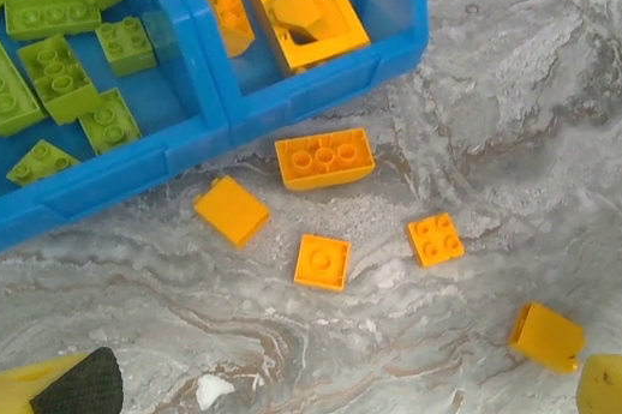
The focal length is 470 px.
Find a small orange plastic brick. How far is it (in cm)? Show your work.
Location: (546, 337)
Opposite edges: (536, 362), (561, 316)
Apparent size = √((561 - 536)² + (362 - 316)²) = 52 px
Physical size ≈ 3.4 cm
Distance from the camera = focal length · physical size / apparent size = 470 · 3.4 / 52 = 30.7 cm
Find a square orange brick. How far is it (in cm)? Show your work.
Location: (435, 241)
Opposite edges: (412, 247), (457, 233)
Apparent size = √((457 - 412)² + (247 - 233)²) = 47 px
Physical size ≈ 3.4 cm
Distance from the camera = focal length · physical size / apparent size = 470 · 3.4 / 47 = 34.0 cm
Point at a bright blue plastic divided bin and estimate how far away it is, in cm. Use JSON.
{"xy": [203, 103], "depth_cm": 27.0}
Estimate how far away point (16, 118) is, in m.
0.283
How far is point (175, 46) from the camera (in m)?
0.255
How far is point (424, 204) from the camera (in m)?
0.344
